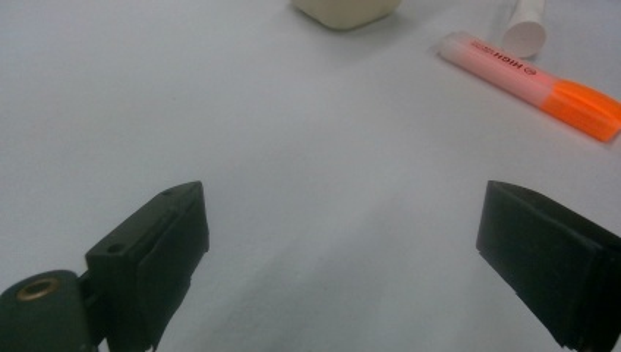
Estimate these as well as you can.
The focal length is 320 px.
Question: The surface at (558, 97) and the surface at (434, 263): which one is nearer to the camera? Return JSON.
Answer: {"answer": "surface at (434, 263)"}

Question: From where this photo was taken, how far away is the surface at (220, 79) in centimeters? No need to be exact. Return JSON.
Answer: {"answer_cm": 22}

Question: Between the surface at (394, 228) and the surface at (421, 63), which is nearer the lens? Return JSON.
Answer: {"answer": "surface at (394, 228)"}

